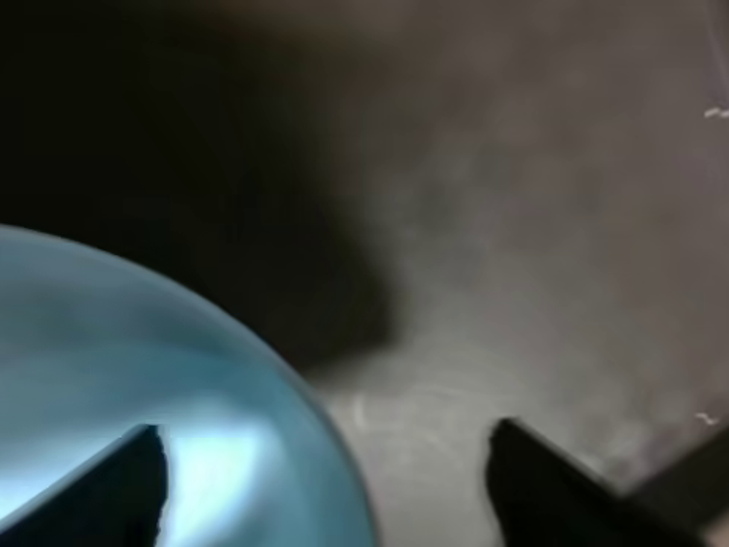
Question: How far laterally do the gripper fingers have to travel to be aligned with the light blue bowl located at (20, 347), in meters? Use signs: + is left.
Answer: 0.058

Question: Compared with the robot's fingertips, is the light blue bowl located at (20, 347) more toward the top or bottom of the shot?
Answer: top

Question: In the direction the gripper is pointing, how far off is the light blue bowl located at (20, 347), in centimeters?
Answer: 0.9

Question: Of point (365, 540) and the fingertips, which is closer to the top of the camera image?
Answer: the fingertips

